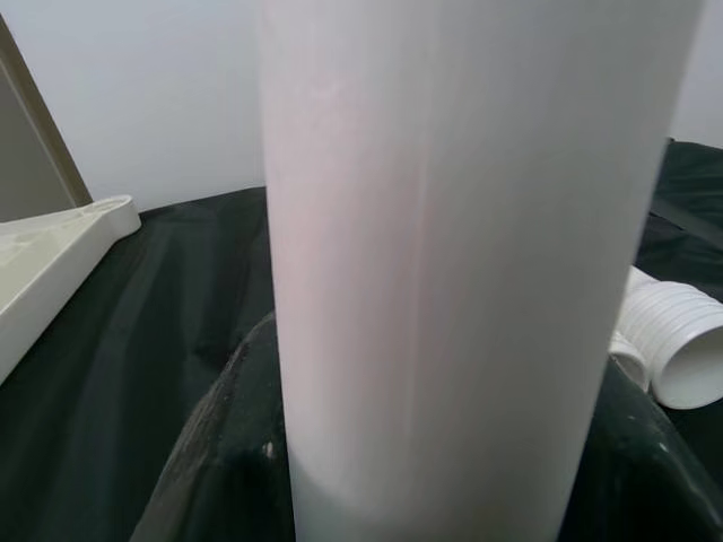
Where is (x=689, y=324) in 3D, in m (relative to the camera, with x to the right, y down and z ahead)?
(0.141, 0.026, 0.194)

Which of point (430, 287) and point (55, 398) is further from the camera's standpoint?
point (55, 398)

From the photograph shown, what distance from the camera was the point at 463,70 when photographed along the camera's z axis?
44mm

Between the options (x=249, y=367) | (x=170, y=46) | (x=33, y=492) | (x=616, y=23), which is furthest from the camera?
(x=170, y=46)

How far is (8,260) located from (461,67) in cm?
51.4

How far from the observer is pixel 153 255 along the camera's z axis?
413 mm

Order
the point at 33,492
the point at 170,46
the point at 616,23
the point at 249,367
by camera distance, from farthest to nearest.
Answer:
the point at 170,46, the point at 33,492, the point at 249,367, the point at 616,23

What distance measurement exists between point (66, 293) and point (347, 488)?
38.6 cm

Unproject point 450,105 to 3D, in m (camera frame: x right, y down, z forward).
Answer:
(0.009, -0.016, 0.045)

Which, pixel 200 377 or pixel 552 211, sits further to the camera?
pixel 200 377

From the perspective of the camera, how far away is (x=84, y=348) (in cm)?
29.1

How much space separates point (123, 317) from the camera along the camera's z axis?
1.048 feet

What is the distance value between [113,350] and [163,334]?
0.098 ft

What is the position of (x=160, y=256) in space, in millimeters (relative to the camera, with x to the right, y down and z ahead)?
(-179, -7, 408)

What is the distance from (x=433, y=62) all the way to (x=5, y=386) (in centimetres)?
32.7

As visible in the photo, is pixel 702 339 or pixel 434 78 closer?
pixel 434 78

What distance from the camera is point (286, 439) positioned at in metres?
0.059

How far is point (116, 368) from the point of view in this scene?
0.870 ft

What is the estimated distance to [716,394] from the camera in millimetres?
198

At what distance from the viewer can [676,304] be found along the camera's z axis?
0.208 m

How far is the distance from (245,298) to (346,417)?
281 millimetres

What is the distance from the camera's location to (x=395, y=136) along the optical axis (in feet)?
0.154
